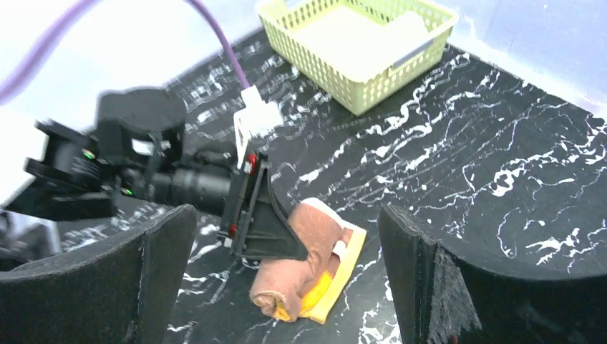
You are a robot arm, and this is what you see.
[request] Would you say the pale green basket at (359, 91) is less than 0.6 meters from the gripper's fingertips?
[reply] Yes.
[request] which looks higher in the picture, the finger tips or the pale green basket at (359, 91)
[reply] The pale green basket at (359, 91).
